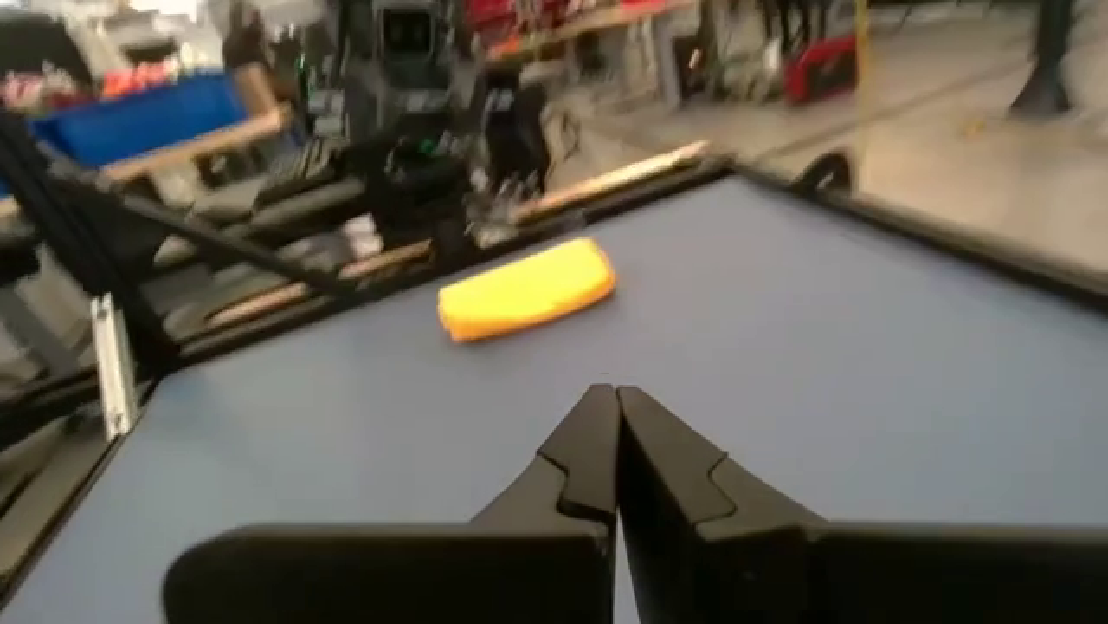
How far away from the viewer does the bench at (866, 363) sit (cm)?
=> Approximately 38.6 centimeters
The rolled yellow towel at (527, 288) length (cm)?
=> Approximately 17.9 centimeters
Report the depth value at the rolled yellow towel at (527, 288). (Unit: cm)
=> Approximately 55.5 centimeters
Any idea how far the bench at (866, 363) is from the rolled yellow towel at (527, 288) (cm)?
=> Approximately 30.2 centimeters
